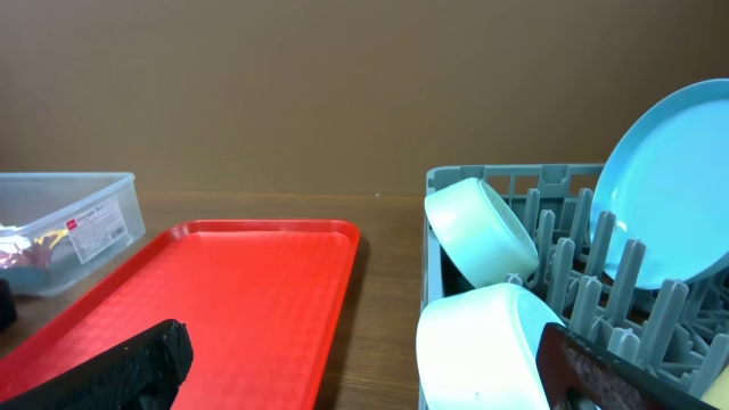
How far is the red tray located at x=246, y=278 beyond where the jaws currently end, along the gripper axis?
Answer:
29.5cm.
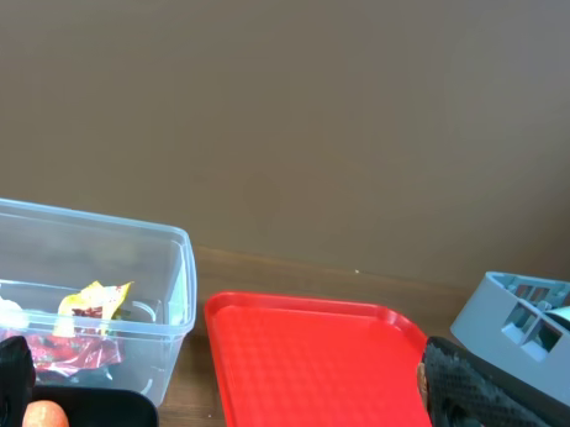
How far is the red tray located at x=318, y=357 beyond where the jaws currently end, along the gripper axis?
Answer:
27.1cm.
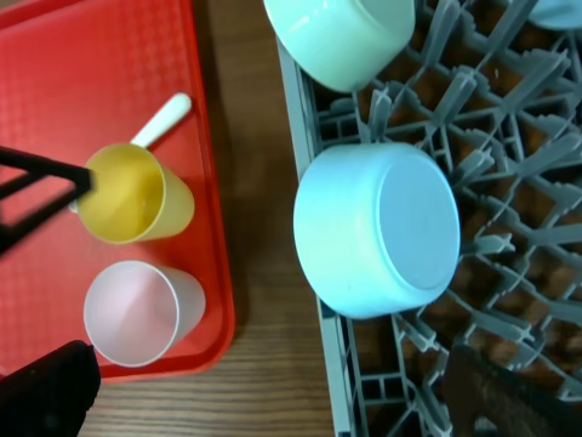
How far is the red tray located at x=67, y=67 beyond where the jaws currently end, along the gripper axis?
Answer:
37.7cm.
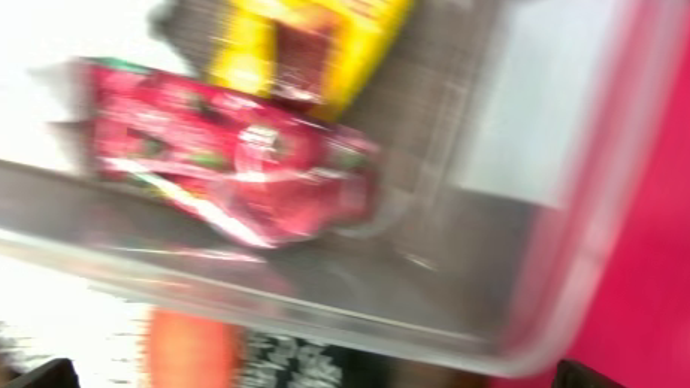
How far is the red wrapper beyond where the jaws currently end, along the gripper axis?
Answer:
9.7cm.
